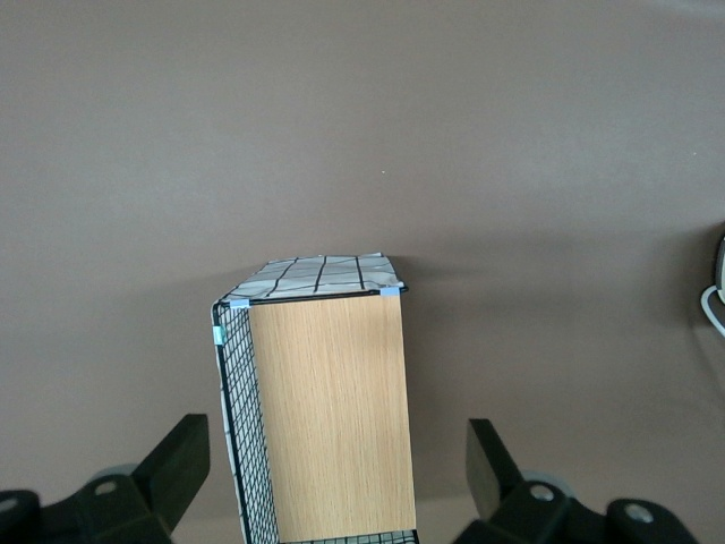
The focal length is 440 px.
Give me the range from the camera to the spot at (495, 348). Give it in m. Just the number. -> 0.594
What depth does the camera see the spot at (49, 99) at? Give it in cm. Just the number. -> 53.4
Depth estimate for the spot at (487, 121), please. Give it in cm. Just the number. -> 54.9
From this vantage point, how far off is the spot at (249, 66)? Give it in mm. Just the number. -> 533
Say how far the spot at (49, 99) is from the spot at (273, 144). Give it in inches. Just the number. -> 10.9
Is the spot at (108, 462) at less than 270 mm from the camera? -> Nope.
